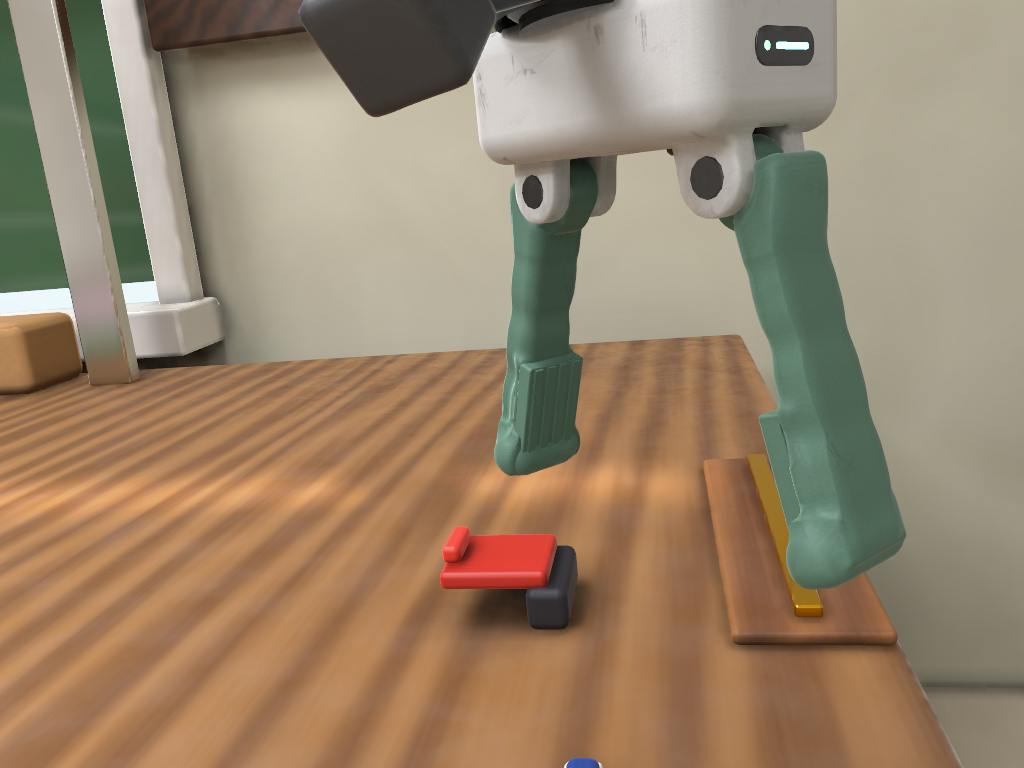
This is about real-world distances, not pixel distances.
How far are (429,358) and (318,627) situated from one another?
861mm

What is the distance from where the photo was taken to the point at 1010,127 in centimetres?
140.0

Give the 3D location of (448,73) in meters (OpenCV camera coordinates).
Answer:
(-0.011, -0.053, 0.145)

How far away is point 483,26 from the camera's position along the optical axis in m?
0.152

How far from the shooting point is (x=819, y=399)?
18.0 centimetres

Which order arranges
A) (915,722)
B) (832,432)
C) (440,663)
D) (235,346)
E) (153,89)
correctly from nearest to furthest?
(832,432) < (915,722) < (440,663) < (153,89) < (235,346)

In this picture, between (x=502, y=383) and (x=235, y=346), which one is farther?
(x=235, y=346)

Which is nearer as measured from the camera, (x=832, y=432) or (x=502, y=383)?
(x=832, y=432)

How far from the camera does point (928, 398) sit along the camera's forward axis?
5.014 ft

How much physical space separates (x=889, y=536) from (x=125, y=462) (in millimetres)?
939

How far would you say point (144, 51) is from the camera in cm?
153.1

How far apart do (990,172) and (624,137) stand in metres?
1.488

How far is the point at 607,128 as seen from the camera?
19.2 centimetres

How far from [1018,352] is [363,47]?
63.88 inches

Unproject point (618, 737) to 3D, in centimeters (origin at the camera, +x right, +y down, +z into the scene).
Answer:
(5.2, 17.4, 41.6)

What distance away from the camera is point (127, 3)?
1.511 metres

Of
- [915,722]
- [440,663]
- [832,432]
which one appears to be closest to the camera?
[832,432]

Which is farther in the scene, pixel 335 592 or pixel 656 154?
pixel 656 154

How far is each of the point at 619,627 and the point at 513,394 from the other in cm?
29.3

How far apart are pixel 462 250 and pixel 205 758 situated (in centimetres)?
125.2

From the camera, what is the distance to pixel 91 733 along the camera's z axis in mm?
460

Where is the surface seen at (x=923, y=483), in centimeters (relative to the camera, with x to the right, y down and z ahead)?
(76.4, 18.5, 156.7)

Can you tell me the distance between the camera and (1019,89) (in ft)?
4.542
